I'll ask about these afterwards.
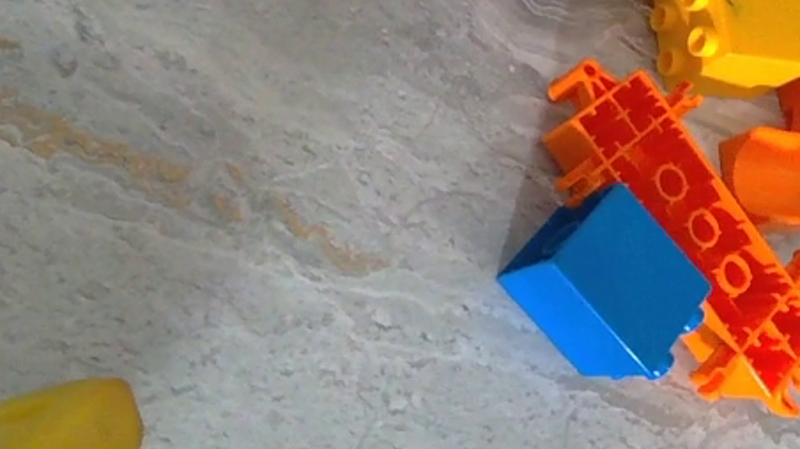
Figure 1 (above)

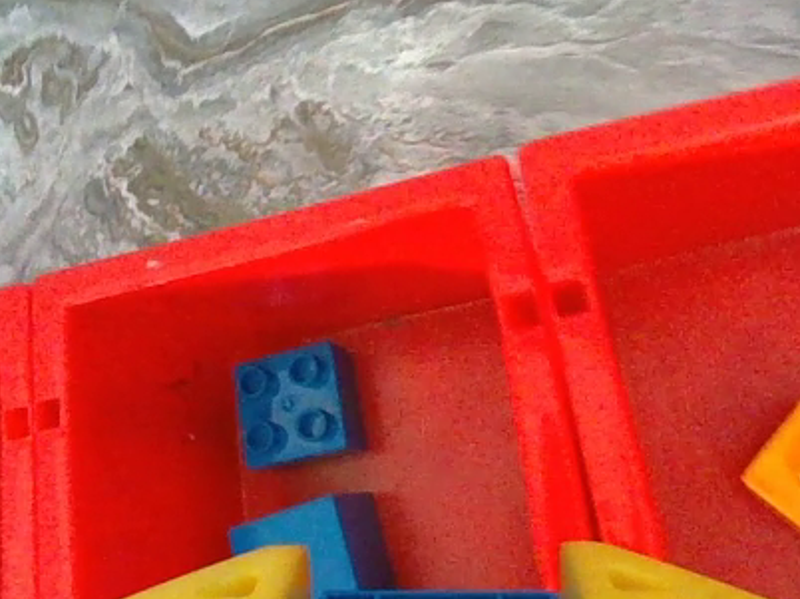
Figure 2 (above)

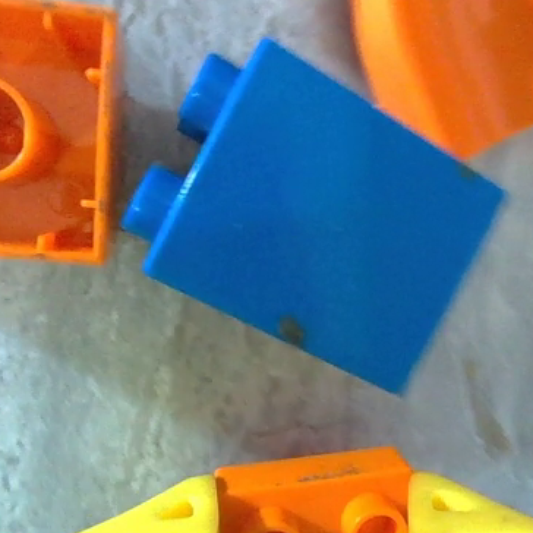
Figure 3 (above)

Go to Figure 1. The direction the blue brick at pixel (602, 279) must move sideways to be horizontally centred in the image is left.
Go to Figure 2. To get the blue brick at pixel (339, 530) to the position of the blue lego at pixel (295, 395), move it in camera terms 15 millimeters to the left, 32 millimeters up and 24 millimeters forward.
